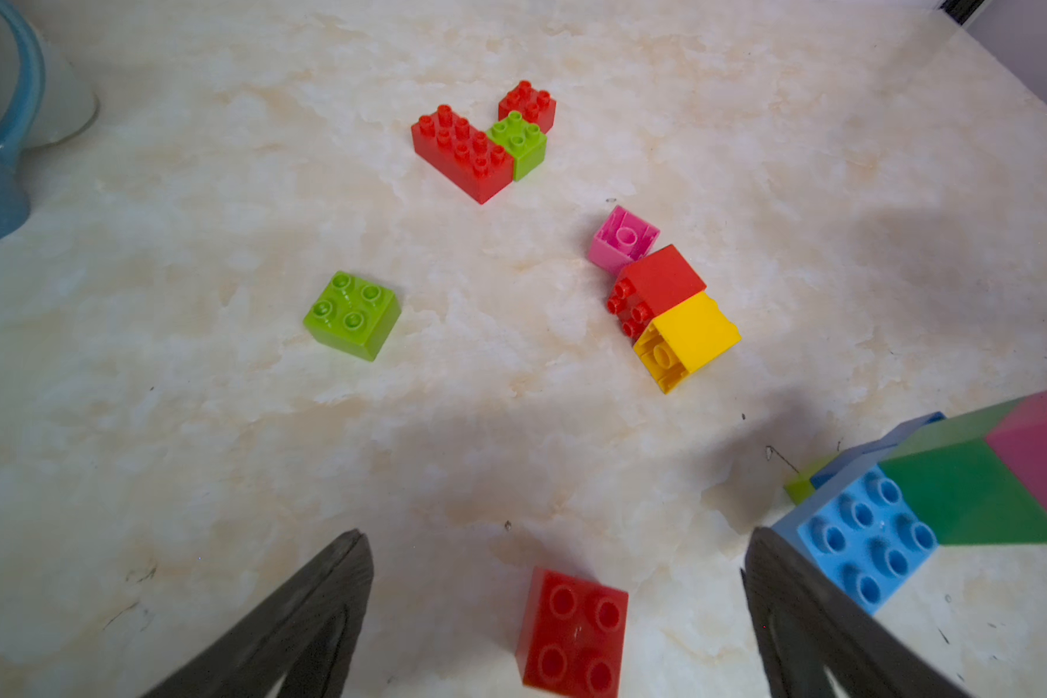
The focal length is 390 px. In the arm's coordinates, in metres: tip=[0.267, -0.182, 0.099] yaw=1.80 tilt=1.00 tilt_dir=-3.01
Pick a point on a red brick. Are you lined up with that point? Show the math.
Red brick: at (574, 631)
Where the gripper would land if lowered vertically: (521, 563)
Offset right in the image ≈ 0.015 m
Offset up in the image ≈ -0.019 m
Image right, in the arm's axes = (cos(yaw), sin(yaw)) = (cos(1.80), sin(1.80)) = (-0.227, 0.974)
Image up, in the arm's axes = (-sin(yaw), cos(yaw)) = (-0.974, -0.227)
Move = offset right × image right + offset up × image up = 0.015 × (-0.227, 0.974) + (-0.019) × (-0.974, -0.227) = (0.015, 0.019) m
New position = tip + move = (0.267, -0.182) + (0.015, 0.019) = (0.282, -0.163) m
Distance to move = √(0.015² + 0.019²) = 0.024 m
Lined up (within 0.02 m)? 0.024 ≥ 0.02, so no
